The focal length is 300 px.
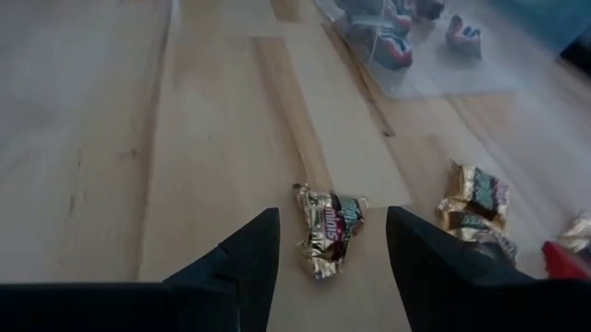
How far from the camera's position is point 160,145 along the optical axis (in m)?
0.163

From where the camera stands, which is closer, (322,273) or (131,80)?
(322,273)

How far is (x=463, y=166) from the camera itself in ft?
0.546

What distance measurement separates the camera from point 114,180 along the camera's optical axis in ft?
0.476

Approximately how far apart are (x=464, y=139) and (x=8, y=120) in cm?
27.1

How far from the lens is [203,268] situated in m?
0.063

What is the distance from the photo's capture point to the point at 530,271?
0.144 meters

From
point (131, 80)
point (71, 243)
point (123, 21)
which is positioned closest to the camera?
point (71, 243)

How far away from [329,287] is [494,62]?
0.279m

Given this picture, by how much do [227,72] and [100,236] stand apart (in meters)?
0.135

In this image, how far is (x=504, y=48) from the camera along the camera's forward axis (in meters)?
0.307

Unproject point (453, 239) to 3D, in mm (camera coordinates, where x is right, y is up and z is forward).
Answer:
(40, -19, 77)

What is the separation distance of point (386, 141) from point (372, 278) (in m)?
0.091

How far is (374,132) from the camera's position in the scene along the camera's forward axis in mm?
194

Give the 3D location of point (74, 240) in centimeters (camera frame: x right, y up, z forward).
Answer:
(-9.3, -3.0, 12.4)

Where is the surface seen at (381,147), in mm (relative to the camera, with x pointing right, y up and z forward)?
(52, 13, 186)

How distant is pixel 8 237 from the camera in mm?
121

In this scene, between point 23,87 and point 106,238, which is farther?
point 23,87

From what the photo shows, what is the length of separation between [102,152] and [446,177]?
7.49 inches

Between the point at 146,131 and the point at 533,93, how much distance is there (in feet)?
0.993

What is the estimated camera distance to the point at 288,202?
0.494 ft

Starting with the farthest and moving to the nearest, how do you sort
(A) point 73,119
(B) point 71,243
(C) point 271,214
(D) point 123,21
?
(D) point 123,21 > (A) point 73,119 > (B) point 71,243 > (C) point 271,214

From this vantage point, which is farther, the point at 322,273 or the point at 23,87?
the point at 23,87
